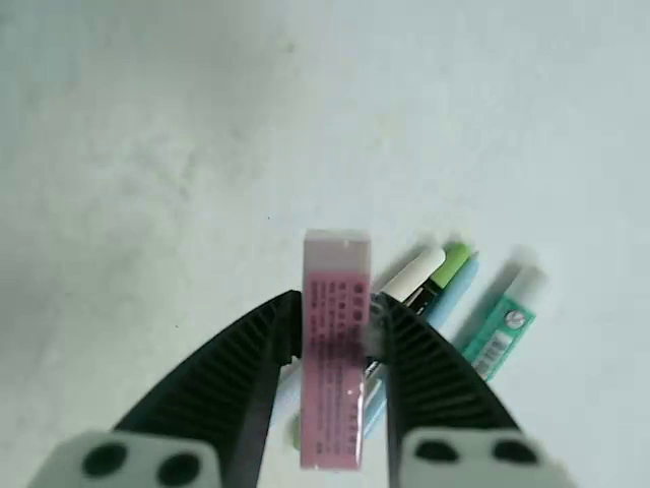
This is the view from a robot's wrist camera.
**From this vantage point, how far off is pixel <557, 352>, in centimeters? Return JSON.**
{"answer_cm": 29.2}

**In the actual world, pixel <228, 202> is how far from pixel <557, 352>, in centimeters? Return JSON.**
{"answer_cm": 22.3}

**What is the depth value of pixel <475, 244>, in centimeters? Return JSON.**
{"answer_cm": 26.4}

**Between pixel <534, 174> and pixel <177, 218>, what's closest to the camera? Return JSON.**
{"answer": "pixel <177, 218>"}

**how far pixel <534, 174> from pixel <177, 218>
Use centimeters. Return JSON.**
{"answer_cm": 19.7}

